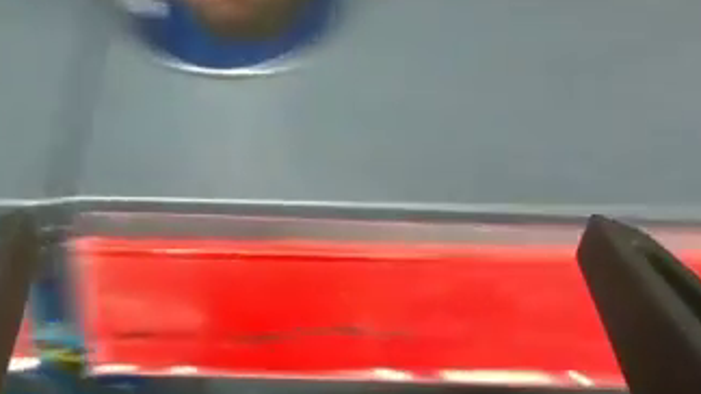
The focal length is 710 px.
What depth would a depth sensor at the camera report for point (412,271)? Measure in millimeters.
182
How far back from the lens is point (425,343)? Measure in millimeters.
191
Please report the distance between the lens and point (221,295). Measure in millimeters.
181
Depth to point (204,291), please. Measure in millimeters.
181
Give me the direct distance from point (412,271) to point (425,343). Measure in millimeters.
23
